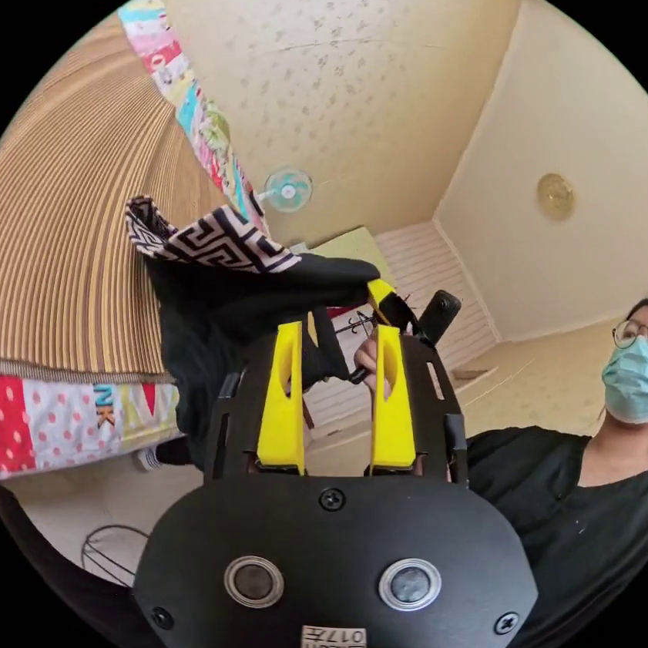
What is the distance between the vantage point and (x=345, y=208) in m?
2.465

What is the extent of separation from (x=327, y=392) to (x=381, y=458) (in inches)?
121.43

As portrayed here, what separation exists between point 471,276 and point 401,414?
386.3 centimetres

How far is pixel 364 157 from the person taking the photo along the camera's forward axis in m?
1.799

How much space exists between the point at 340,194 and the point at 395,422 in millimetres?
2618

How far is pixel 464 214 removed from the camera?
254.8cm

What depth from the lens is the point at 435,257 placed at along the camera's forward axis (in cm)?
314.7

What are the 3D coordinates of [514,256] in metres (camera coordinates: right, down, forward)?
(2.347, -0.881, 1.990)

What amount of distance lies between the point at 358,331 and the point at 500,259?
222.5 centimetres

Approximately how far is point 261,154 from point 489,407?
8.641 feet

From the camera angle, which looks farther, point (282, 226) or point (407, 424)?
point (282, 226)

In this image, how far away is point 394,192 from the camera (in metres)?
2.434

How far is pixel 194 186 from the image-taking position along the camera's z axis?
57.9cm

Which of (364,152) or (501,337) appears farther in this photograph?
(501,337)

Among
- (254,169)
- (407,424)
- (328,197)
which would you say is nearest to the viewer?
(407,424)

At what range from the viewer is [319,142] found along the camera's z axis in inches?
59.07

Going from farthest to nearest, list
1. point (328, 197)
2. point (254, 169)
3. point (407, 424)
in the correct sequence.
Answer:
point (328, 197), point (254, 169), point (407, 424)

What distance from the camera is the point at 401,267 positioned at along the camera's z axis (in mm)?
3135

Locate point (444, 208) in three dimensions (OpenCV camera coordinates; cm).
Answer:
(190.3, -189.8, 291.0)

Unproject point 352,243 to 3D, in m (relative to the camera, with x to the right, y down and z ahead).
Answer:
(0.380, -1.117, 2.874)

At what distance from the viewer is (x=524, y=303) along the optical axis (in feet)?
6.860

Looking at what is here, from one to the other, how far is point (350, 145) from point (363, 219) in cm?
122.4

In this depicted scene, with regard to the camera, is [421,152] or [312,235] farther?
[312,235]
